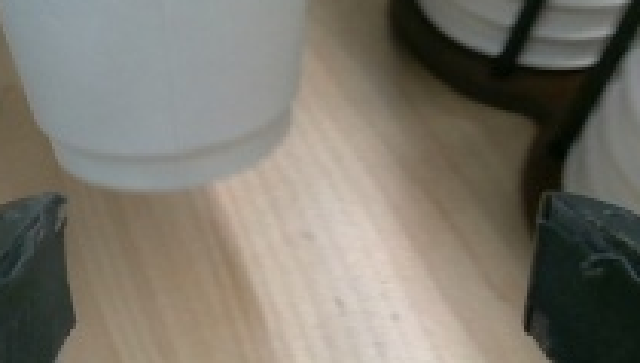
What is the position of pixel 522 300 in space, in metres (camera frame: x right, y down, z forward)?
(0.061, 0.037, 0.210)

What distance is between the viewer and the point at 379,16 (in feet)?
0.905

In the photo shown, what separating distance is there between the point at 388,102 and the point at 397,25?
0.036 m

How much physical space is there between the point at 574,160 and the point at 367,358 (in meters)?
0.089

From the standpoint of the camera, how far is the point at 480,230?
0.223 m

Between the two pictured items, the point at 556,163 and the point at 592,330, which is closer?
the point at 592,330

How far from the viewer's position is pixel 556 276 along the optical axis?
0.093 m

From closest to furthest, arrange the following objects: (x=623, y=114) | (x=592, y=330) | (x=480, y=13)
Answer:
1. (x=592, y=330)
2. (x=623, y=114)
3. (x=480, y=13)

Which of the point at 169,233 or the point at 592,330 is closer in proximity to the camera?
the point at 592,330

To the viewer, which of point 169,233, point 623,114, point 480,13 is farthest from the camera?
point 480,13

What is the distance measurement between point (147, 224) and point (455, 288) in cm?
10.1

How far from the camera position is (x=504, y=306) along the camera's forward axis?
20.8 cm

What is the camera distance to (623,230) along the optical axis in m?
0.087

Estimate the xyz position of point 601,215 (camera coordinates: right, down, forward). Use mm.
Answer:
(37, 5, 92)

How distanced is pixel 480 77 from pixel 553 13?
0.033 metres

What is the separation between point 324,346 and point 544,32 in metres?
0.127

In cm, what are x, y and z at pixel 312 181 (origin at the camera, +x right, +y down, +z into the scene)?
(-0.3, 0.0, 22.9)

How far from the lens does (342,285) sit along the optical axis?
208 mm

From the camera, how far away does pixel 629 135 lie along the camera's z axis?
0.605ft

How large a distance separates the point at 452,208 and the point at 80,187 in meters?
0.126

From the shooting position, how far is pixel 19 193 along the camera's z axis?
21.8cm

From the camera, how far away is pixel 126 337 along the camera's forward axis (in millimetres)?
193

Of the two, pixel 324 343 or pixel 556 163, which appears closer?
pixel 324 343
